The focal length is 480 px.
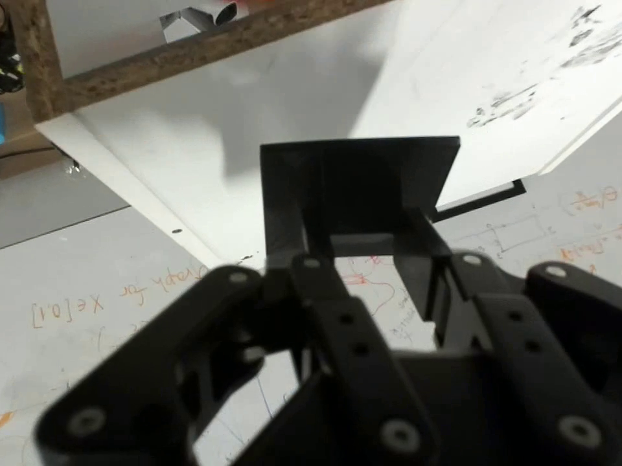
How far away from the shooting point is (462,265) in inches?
4.98

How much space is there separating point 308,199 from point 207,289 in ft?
0.215

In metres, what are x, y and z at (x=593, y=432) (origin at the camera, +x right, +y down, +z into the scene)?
(0.042, 0.030, 0.072)

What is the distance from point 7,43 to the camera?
2.934 feet

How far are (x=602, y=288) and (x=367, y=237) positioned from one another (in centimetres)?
7.2

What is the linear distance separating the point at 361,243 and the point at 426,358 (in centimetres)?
7.7

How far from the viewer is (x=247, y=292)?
0.370 ft

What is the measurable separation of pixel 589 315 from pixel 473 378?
43 millimetres

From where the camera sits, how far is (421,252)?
14.3 cm

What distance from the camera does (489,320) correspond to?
0.097 m

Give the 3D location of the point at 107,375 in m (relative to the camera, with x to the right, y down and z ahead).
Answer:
(-0.037, 0.026, 0.085)

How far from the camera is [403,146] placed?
0.163m

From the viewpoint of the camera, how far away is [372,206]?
168 mm

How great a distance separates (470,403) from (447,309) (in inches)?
1.65

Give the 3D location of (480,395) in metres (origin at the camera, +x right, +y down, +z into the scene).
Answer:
(0.031, 0.030, 0.088)

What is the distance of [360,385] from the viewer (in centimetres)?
7.9

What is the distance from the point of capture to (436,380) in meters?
0.091

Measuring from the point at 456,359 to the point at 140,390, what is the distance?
0.199 ft
